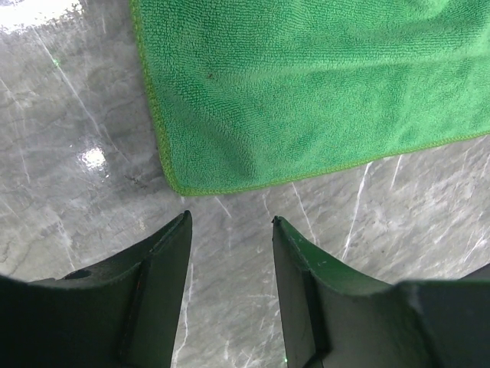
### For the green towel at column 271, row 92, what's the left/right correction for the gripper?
right: 2.0 cm

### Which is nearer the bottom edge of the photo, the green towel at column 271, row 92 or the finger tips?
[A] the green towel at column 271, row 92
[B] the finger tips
B

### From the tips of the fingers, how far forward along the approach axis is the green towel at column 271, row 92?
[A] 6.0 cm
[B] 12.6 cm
A

